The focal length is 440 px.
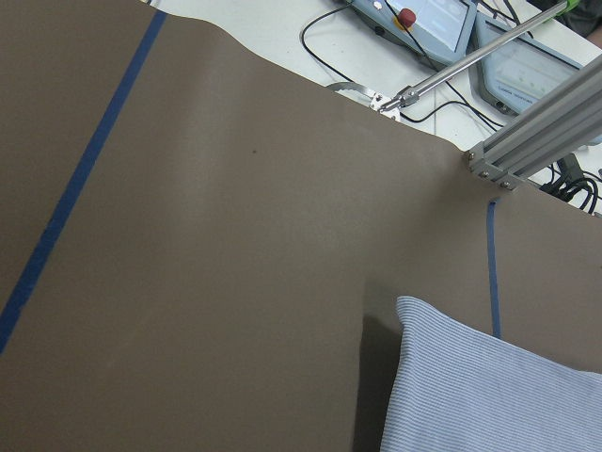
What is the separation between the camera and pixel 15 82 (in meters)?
0.329

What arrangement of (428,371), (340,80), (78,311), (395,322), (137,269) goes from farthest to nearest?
(340,80)
(395,322)
(428,371)
(137,269)
(78,311)

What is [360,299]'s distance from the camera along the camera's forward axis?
0.380 meters

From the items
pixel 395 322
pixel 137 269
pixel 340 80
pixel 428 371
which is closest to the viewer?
pixel 137 269

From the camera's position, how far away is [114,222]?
1.042 ft

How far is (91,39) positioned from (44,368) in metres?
0.271

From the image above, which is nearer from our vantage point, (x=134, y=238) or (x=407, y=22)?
(x=134, y=238)

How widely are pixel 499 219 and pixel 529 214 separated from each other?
0.056m

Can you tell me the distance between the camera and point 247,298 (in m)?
0.337

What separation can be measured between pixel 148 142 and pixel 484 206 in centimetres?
36.5

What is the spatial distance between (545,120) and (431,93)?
31.7 cm

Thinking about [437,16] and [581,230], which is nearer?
[581,230]

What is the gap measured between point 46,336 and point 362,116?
14.06 inches

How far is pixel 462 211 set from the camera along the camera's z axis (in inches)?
18.83

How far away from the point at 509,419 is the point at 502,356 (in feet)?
0.178

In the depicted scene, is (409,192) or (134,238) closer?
(134,238)

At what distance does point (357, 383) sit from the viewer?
13.69 inches

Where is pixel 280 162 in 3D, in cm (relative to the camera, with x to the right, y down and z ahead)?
(-1.9, -6.1, 40.3)

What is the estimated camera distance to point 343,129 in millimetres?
455

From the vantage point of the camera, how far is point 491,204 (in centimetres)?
50.4

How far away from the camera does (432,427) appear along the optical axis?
13.40 inches

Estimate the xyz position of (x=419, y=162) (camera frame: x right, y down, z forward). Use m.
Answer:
(0.129, -0.073, 0.482)

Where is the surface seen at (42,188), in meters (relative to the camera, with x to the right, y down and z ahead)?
(-0.181, -0.028, 0.306)
